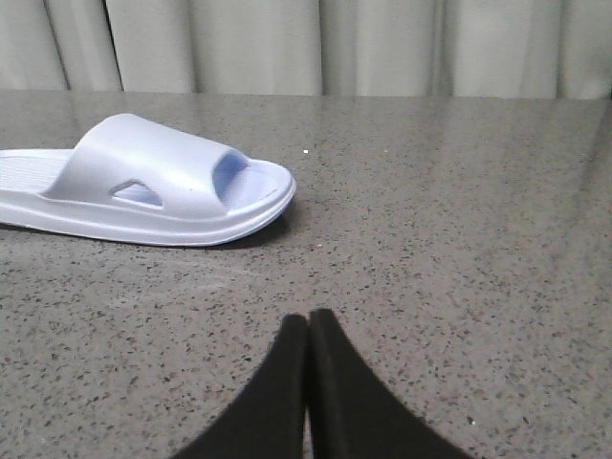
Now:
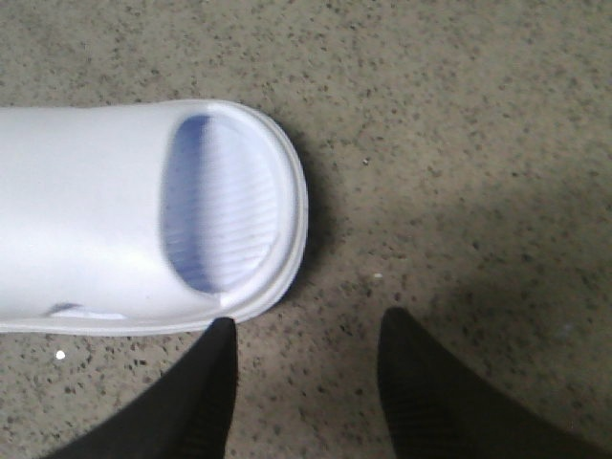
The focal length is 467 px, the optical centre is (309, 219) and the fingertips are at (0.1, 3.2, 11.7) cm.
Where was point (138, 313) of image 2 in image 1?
[176, 202]
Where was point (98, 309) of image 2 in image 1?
[153, 191]
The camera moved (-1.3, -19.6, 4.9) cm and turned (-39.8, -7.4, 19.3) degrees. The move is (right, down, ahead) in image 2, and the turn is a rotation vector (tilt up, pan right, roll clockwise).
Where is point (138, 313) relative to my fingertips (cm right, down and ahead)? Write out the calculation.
In image 1: (176, 202)
Lens distortion: small
Corrected for the turn = (176, 202) rotated by (39.8, 7.4, -19.3) degrees = (150, -128)
Shift in y = -128 − 313 = -441 px
Pixels from centre = -128 − 219 = -347 px
Depth = (focal length × move down − pixels from centre × move ahead) / shift = (467 × (-19.6) − (-347) × 4.9) / (-441) = (-9153.2 − (-1700.3)) / (-441) = -7452.9 / (-441) = 16.9 cm
Right of the camera = (x − centre x) × depth / focal length = (138 − 309) × 16.9 / 467 = -6.2 cm
Down from the camera = (y − centre y) × depth / focal length = (313 − 219) × 16.9 / 467 = 3.4 cm
From the fingertips = (right, down, depth) − fingertips = (-6.2, 3.4, 16.9) − (0.1, 3.2, 11.7) = (-6.3, 0.2, 5.2) cm
Between the fingers? no
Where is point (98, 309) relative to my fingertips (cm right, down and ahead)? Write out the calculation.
In image 1: (153, 191)
Lens distortion: small
Corrected for the turn = (153, 191) rotated by (39.8, 7.4, -19.3) degrees = (118, -131)
Shift in y = -131 − 309 = -440 px
Pixels from centre = -131 − 219 = -350 px
Depth = (focal length × move down − pixels from centre × move ahead) / shift = (467 × (-19.6) − (-350) × 4.9) / (-440) = (-9153.2 − (-1715)) / (-440) = -7438.2 / (-440) = 16.9 cm
Right of the camera = (x − centre x) × depth / focal length = (98 − 309) × 16.9 / 467 = -7.6 cm
Down from the camera = (y − centre y) × depth / focal length = (309 − 219) × 16.9 / 467 = 3.3 cm
From the fingertips = (right, down, depth) − fingertips = (-7.6, 3.3, 16.9) − (0.1, 3.2, 11.7) = (-7.7, 0.1, 5.2) cm
Between the fingers? no
